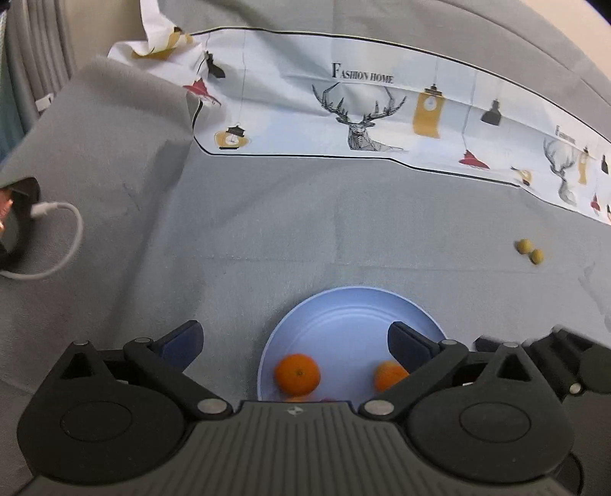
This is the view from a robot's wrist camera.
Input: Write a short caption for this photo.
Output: Gripper near a plate of fruit
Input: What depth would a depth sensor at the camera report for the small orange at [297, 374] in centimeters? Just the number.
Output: 21.3
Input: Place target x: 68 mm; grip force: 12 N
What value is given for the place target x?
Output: The place target x is given as 68 mm.
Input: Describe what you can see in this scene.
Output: A black gripper reaches in from the bottom of the view, in front of a light blue plate holding round orange fruit. The surface is covered with a grey cloth that has a white printed band with deer, clocks and lamps near the top. Two small yellowish-green round items lie on the right.
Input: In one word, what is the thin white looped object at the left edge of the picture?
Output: Cable
